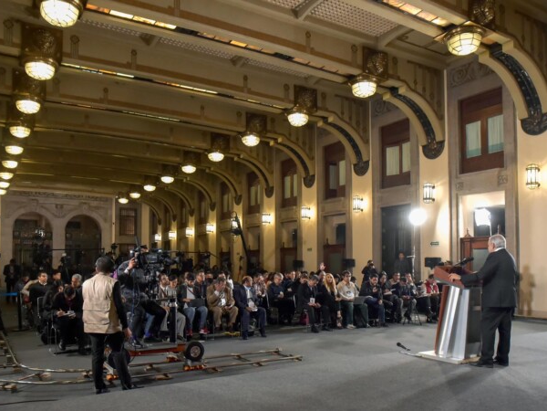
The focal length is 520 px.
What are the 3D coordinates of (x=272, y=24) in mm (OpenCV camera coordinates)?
(-28, -3570, 10328)

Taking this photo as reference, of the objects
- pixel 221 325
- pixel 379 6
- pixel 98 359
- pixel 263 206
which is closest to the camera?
pixel 98 359

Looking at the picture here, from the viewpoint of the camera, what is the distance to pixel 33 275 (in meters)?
18.6

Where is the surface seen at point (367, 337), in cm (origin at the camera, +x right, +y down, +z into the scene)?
(174, 243, 968)

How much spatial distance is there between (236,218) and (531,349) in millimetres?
14742

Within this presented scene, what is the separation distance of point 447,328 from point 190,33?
687cm

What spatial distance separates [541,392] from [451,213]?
8.79 metres

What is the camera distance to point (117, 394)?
4.89 m

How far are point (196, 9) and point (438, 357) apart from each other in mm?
6978

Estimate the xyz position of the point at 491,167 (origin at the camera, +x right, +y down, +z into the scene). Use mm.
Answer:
(5239, -908, 12604)

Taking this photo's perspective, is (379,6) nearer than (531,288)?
Yes

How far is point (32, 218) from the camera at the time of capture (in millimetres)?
33939

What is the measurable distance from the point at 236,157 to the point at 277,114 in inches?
139

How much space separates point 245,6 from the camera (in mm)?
9543

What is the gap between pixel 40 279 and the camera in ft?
36.4

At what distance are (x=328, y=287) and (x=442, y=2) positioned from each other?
615 cm

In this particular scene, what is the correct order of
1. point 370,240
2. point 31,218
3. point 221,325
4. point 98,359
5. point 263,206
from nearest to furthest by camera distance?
point 98,359, point 221,325, point 370,240, point 263,206, point 31,218

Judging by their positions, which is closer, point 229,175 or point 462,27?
point 462,27

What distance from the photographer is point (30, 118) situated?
48.6 ft

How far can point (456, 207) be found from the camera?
43.4 feet

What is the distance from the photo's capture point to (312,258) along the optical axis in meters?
18.2

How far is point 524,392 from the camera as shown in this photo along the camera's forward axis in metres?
4.87

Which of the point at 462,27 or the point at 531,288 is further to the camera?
the point at 531,288
